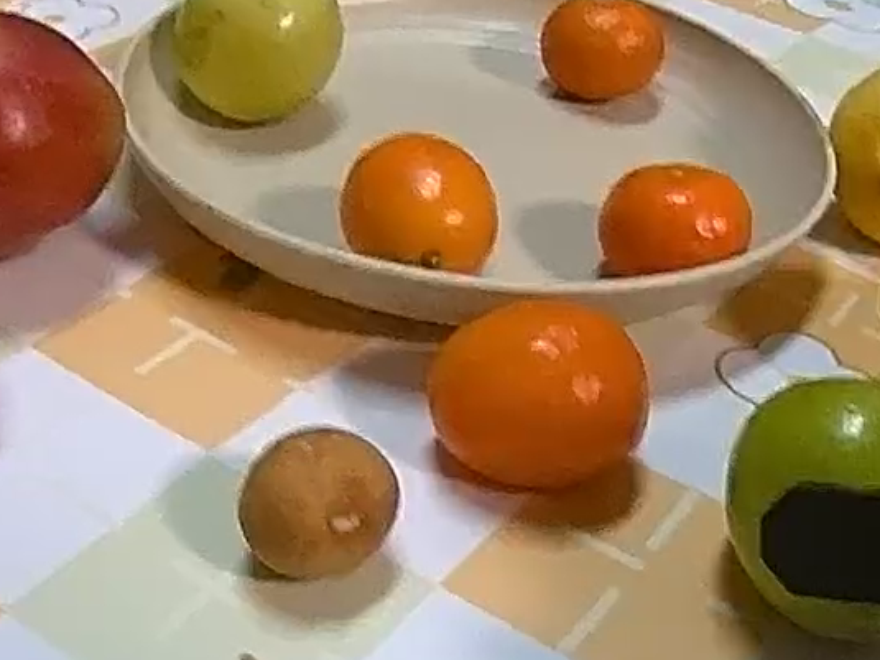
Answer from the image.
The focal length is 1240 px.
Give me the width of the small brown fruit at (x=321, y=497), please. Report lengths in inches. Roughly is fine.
1 in.
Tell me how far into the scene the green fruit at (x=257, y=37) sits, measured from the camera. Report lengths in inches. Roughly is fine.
12 in.
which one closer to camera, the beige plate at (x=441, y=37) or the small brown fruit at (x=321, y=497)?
The small brown fruit.
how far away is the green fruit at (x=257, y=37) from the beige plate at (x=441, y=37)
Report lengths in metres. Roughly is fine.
0.09 m.
